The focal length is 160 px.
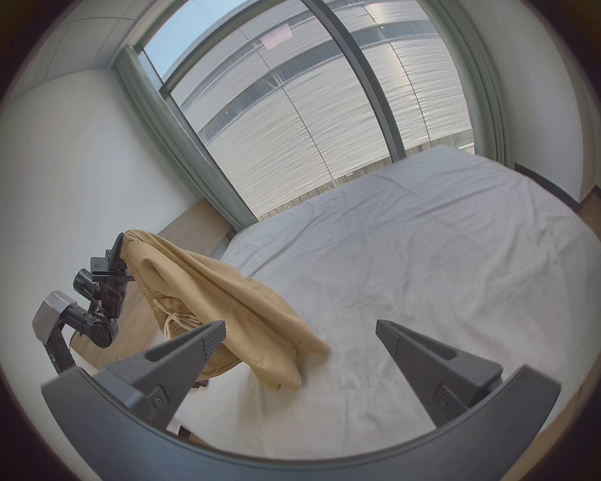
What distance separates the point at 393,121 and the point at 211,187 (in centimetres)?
152.4

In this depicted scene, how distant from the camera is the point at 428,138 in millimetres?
878

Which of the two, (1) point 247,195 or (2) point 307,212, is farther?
(1) point 247,195

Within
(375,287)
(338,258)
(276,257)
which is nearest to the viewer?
(375,287)

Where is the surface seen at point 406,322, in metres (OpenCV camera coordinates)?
(0.240, 0.184, 0.299)

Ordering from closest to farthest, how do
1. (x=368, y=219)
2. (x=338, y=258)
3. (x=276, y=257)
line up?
(x=338, y=258) < (x=368, y=219) < (x=276, y=257)

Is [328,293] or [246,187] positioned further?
[246,187]

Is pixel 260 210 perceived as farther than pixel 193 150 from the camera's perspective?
Yes

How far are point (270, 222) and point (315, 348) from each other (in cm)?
108.0

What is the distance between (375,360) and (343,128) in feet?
4.480

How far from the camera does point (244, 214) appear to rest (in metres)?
1.457

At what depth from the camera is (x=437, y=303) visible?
0.931 ft

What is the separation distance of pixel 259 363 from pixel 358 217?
67.0cm

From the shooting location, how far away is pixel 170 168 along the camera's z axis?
118.4 cm

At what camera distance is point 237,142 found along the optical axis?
1196 millimetres

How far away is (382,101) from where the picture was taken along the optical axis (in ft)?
2.639

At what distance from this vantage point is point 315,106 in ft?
3.245

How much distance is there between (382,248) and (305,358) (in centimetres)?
41.1

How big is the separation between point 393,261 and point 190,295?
507 mm

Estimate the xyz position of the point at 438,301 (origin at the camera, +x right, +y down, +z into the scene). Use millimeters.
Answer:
(316, 139, 286)

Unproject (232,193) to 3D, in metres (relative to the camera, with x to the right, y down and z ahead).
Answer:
(-0.599, -0.421, 1.349)

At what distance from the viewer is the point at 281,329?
0.953ft

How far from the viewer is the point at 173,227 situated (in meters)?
1.025
